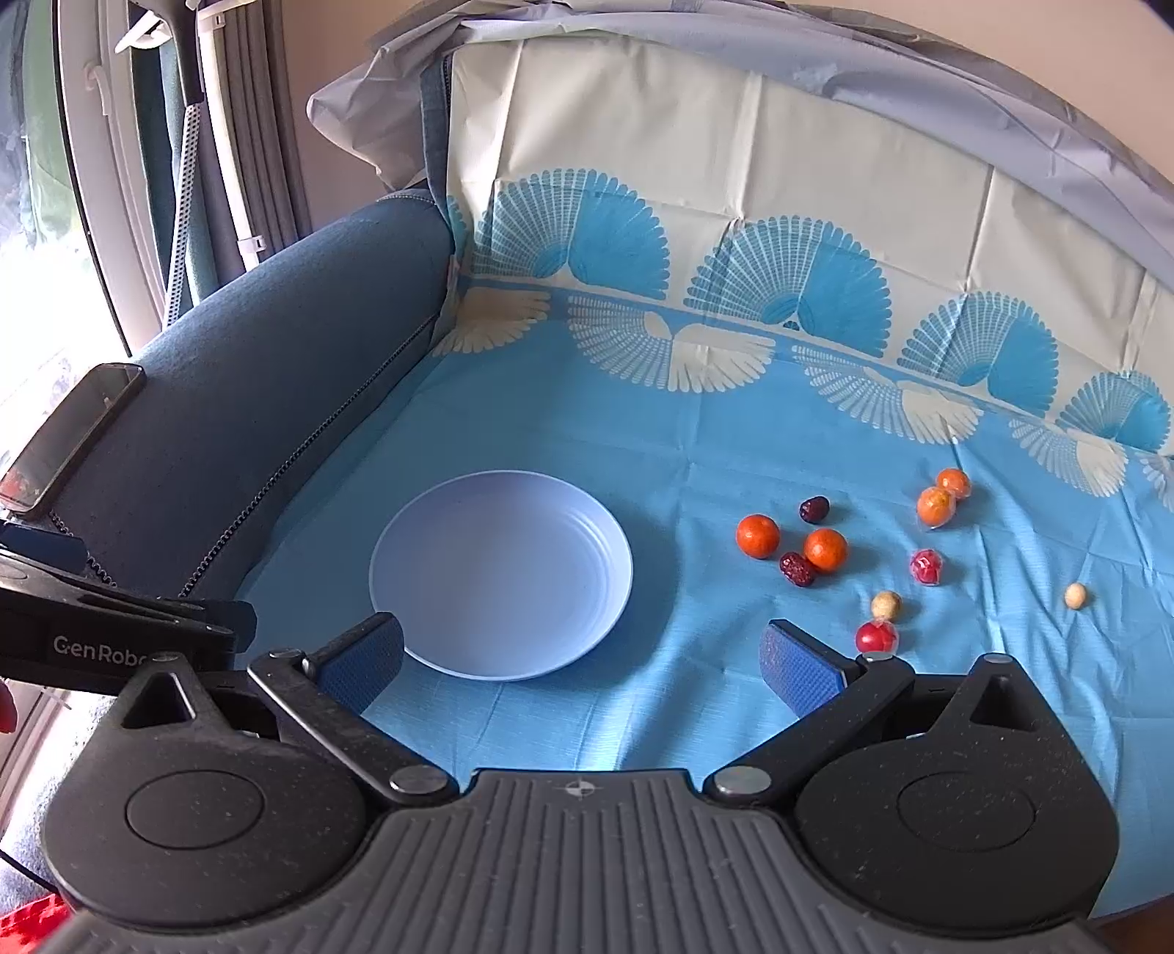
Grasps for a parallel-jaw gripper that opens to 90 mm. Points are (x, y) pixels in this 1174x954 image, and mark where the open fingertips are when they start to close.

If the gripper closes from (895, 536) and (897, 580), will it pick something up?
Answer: No

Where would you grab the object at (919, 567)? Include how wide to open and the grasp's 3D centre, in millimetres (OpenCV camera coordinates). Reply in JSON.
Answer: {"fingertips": [[900, 553], [945, 589]], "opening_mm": 52, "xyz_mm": [286, 67, 397]}

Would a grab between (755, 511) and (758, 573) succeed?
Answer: Yes

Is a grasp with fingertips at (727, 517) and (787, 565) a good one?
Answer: No

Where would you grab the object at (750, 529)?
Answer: [[720, 538], [791, 543]]

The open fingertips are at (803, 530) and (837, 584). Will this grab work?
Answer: Yes

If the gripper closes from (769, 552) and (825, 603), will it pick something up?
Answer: No

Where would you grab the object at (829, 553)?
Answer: [[792, 535], [846, 585]]

